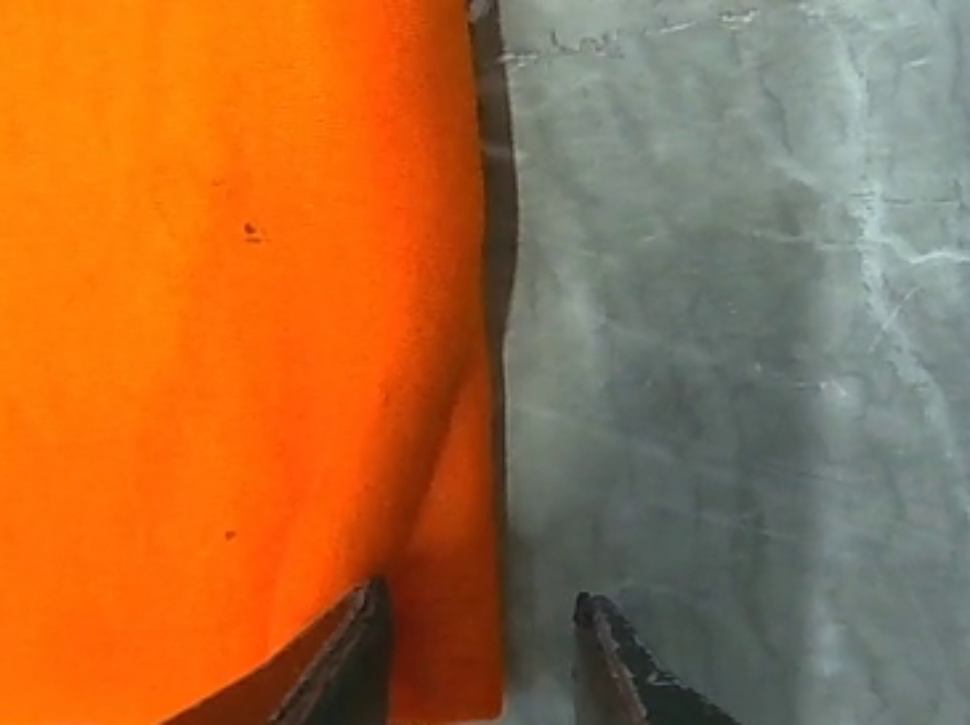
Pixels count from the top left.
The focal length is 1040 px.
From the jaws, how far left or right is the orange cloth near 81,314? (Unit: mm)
Looks like 69 millimetres left.
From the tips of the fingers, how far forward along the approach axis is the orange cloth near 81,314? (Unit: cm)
Around 5.1 centimetres to go.
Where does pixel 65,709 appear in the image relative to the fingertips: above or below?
In the image, pixel 65,709 is below the fingertips.
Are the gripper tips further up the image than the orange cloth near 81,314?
No.
